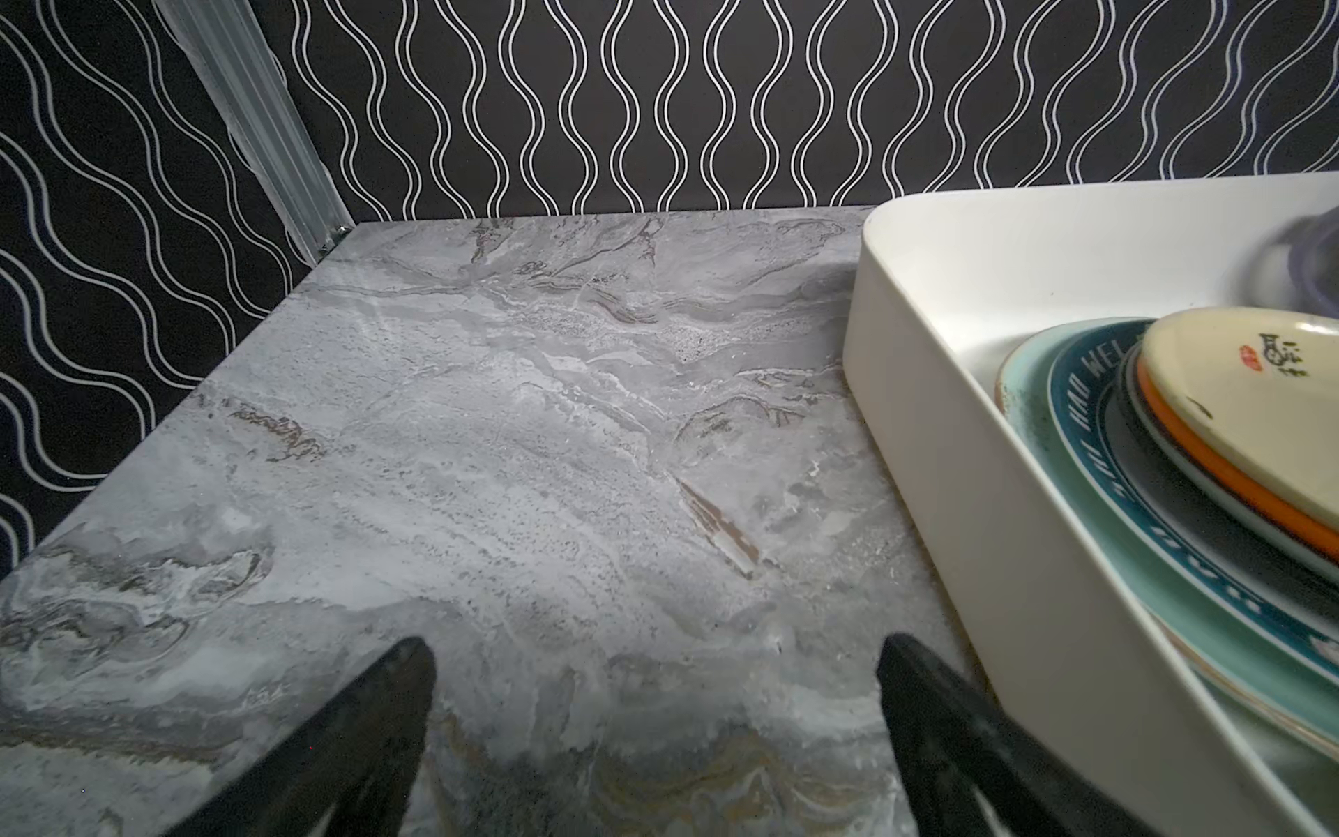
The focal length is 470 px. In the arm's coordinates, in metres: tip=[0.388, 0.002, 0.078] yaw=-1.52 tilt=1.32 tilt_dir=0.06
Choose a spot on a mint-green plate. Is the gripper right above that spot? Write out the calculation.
Mint-green plate: pixel (1020, 388)
Spot straight below the gripper: (669, 764)
Offset right in the image ≈ 0.160 m
Offset up in the image ≈ 0.118 m
Image right, in the arm's axes = (cos(yaw), sin(yaw)) = (cos(-1.52), sin(-1.52)) = (0.051, -0.999)
Image up, in the arm's axes = (-sin(yaw), cos(yaw)) = (0.999, 0.051)
Move = offset right · image right + offset up · image up = 0.160 · (0.051, -0.999) + 0.118 · (0.999, 0.051) = (0.126, -0.154) m
Target = tip + move = (0.388, 0.002) + (0.126, -0.154) = (0.514, -0.152) m
Length of the move = √(0.126² + (-0.154)²) = 0.199 m
Lined up (within 0.02 m)? 0.199 ≥ 0.02, so no
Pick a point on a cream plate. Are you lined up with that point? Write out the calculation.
Cream plate: pixel (1206, 361)
Spot straight below the gripper: (669, 764)
Offset right in the image ≈ 0.211 m
Offset up in the image ≈ 0.102 m
Image right, in the arm's axes = (cos(yaw), sin(yaw)) = (cos(-1.52), sin(-1.52)) = (0.051, -0.999)
Image up, in the arm's axes = (-sin(yaw), cos(yaw)) = (0.999, 0.051)
Move = offset right · image right + offset up · image up = 0.211 · (0.051, -0.999) + 0.102 · (0.999, 0.051) = (0.113, -0.206) m
Target = tip + move = (0.388, 0.002) + (0.113, -0.206) = (0.501, -0.204) m
Length of the move = √(0.113² + (-0.206)²) = 0.235 m
Lined up (within 0.02 m)? 0.235 ≥ 0.02, so no
